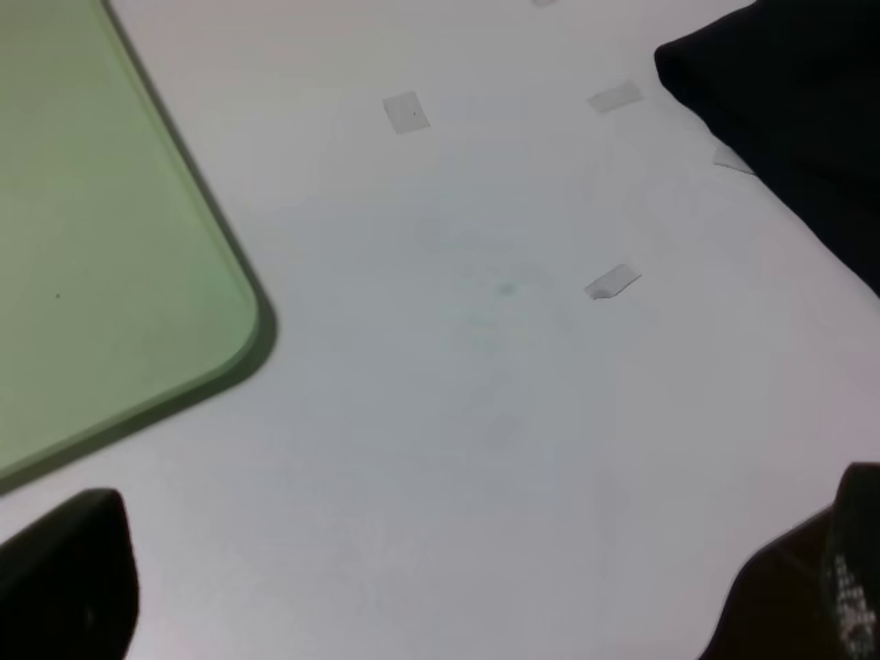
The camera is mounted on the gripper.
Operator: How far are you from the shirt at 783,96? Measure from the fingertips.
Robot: Around 41.1 centimeters to the shirt at 783,96.
